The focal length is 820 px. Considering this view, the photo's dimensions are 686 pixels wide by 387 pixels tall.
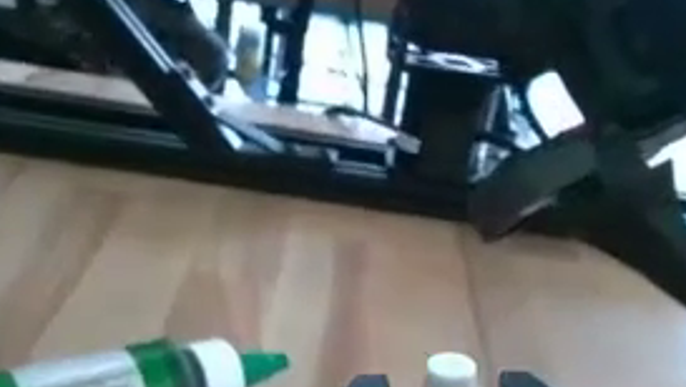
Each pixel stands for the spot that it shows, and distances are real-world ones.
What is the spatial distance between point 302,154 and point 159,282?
0.146 metres

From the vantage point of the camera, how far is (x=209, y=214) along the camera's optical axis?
1.520ft

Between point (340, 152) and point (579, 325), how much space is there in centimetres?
19.9

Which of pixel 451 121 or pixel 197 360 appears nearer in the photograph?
pixel 197 360

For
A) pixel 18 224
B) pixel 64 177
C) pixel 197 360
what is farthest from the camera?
pixel 64 177

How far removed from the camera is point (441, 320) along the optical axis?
387mm

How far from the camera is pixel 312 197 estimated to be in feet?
1.656

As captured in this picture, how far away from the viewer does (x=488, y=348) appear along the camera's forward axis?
370mm

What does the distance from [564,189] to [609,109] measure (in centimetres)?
4.8

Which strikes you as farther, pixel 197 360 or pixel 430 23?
pixel 430 23

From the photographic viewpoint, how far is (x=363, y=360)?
13.64 inches

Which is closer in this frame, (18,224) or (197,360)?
(197,360)

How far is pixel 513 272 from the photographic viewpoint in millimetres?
452

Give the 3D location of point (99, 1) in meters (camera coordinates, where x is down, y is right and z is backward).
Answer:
(-0.104, -0.133, -0.466)

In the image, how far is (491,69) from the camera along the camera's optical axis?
1.587 feet

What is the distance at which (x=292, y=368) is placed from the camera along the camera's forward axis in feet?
1.093

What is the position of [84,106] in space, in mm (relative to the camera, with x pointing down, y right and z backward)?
(-55, -166, -543)

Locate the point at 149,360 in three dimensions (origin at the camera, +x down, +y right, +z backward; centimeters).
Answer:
(5.6, -6.4, -27.0)

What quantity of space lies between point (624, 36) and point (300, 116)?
0.346 metres

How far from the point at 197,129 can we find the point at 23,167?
0.337ft

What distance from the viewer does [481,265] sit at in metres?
0.453

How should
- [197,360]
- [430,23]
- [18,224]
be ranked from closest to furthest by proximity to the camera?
[197,360], [18,224], [430,23]

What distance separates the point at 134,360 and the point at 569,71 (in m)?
0.211
